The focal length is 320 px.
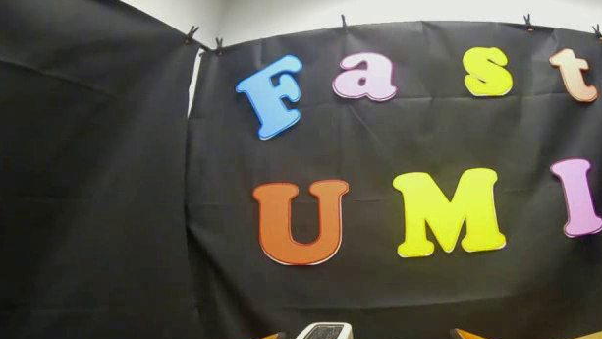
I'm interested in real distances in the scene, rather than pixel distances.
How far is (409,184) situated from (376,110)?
0.304 meters

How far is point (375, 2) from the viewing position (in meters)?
1.514

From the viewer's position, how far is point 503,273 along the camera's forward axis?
742 mm

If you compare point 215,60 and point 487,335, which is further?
point 215,60

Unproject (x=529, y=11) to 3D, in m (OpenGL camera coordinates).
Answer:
(1.084, 0.992, -1.103)

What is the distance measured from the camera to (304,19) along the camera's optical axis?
1.670 meters

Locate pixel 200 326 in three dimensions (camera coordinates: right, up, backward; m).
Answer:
(-0.361, -0.561, -0.880)

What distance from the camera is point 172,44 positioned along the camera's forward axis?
3.573ft

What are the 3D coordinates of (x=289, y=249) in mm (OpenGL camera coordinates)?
(-42, -274, -937)

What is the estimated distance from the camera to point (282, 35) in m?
1.203

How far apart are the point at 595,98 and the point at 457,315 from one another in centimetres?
104.8

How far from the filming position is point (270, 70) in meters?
1.143

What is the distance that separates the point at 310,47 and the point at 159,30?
61.6cm

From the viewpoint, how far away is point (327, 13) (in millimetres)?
1618

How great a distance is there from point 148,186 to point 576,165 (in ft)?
4.562

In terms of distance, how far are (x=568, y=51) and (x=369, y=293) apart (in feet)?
4.361

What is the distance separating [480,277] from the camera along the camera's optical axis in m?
0.763

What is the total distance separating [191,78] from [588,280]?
1.640 m

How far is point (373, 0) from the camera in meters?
1.526

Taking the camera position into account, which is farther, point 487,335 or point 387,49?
point 387,49
